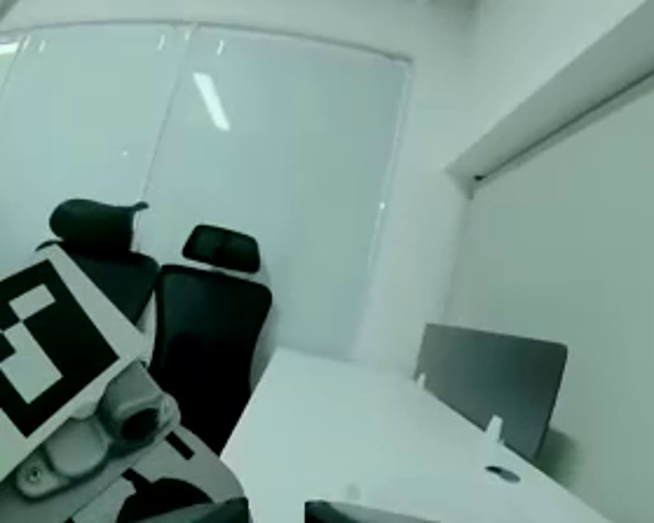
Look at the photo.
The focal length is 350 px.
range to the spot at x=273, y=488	34.2 cm.
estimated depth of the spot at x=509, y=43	134.7 cm.
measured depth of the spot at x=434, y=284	176.7 cm.
